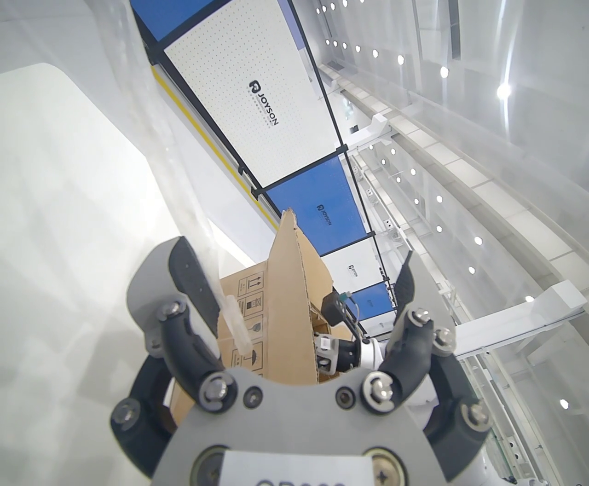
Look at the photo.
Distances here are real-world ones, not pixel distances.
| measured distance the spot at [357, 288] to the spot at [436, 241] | 6.01 m |
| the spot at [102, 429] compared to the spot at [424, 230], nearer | The spot at [102, 429] |
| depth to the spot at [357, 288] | 4.26 m |
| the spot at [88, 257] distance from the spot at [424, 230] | 9.91 m |
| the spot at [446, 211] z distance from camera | 7.76 m |
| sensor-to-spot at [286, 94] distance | 1.88 m |
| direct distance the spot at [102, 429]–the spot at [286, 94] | 2.25 m |
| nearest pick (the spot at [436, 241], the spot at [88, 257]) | The spot at [88, 257] |
